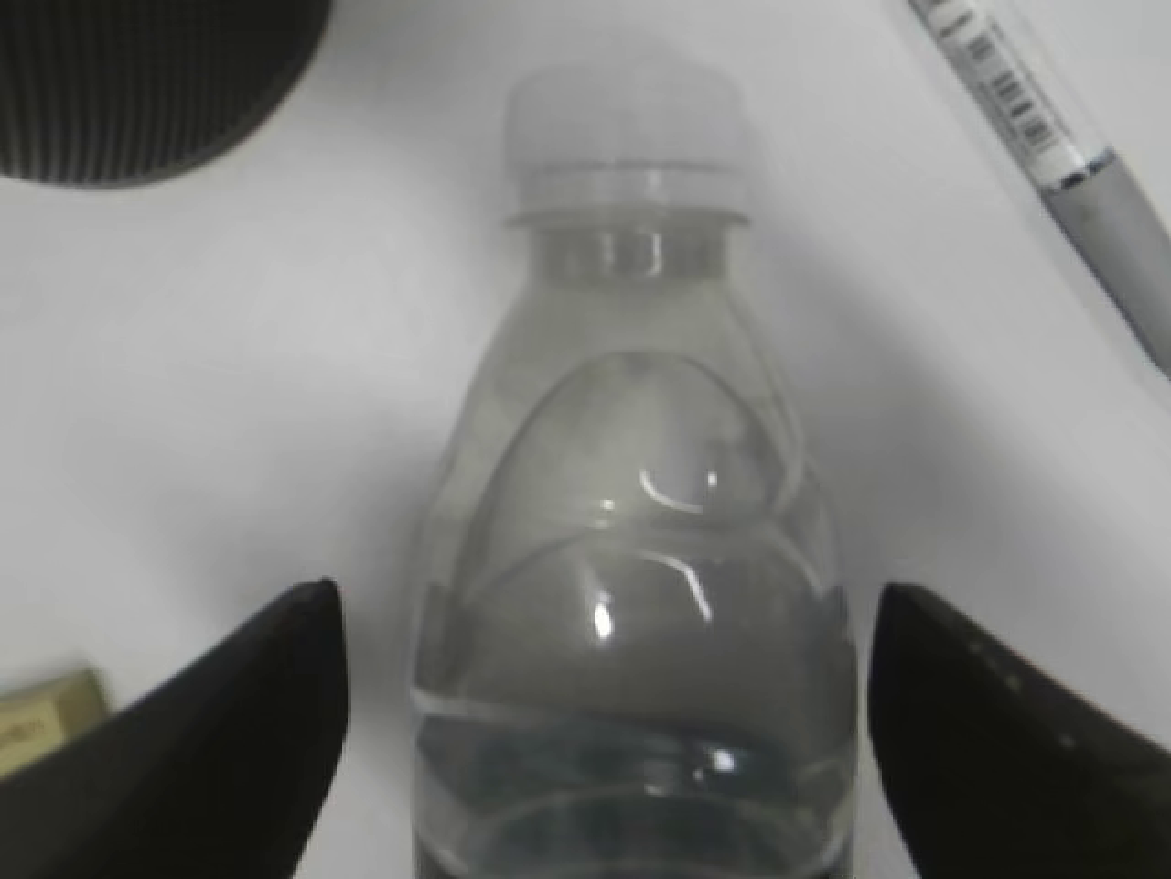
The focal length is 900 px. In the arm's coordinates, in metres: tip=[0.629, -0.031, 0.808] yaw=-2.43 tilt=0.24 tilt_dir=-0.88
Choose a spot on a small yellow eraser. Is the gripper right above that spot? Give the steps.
Small yellow eraser: pixel (42, 718)
Where the gripper would land: (603, 644)
Error right in the image ≈ -0.086 m
Error up in the image ≈ -0.021 m
Image right, in the arm's axes = (cos(yaw), sin(yaw)) = (cos(-2.43), sin(-2.43)) = (-0.757, -0.653)
Image up, in the arm's axes = (-sin(yaw), cos(yaw)) = (0.653, -0.757)
Move = error right * image right + error up * image up = -0.086 * (-0.757, -0.653) + (-0.021) * (0.653, -0.757) = (0.051, 0.072) m
New position = tip + move = (0.629, -0.031) + (0.051, 0.072) = (0.680, 0.041) m
Distance to move = sqrt(0.051^2 + 0.072^2) = 0.088 m
Lined up (within 0.02 m)? 0.088 >= 0.02, so no
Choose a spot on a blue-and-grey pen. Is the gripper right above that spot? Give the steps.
Blue-and-grey pen: pixel (1091, 193)
Where the gripper would land: (603, 644)
Error right in the image ≈ 0.076 m
Error up in the image ≈ 0.062 m
Image right, in the arm's axes = (cos(yaw), sin(yaw)) = (cos(-2.43), sin(-2.43)) = (-0.757, -0.653)
Image up, in the arm's axes = (-sin(yaw), cos(yaw)) = (0.653, -0.757)
Move = error right * image right + error up * image up = 0.076 * (-0.757, -0.653) + 0.062 * (0.653, -0.757) = (-0.017, -0.097) m
New position = tip + move = (0.629, -0.031) + (-0.017, -0.097) = (0.612, -0.128) m
Distance to move = sqrt((-0.017)^2 + (-0.097)^2) = 0.098 m
Lined up (within 0.02 m)? 0.098 >= 0.02, so no
